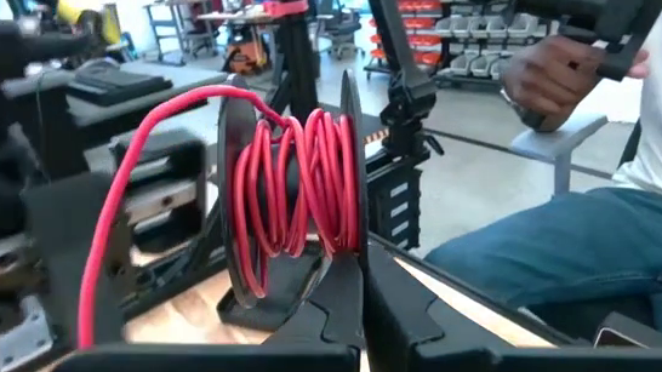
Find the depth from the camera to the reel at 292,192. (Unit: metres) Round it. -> 0.11 metres
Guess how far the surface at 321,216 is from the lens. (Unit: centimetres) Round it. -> 10 centimetres
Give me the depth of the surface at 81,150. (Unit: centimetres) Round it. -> 79 centimetres
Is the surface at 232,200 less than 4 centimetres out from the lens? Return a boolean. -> false
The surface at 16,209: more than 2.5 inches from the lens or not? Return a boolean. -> true
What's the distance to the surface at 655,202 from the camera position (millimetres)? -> 702 millimetres
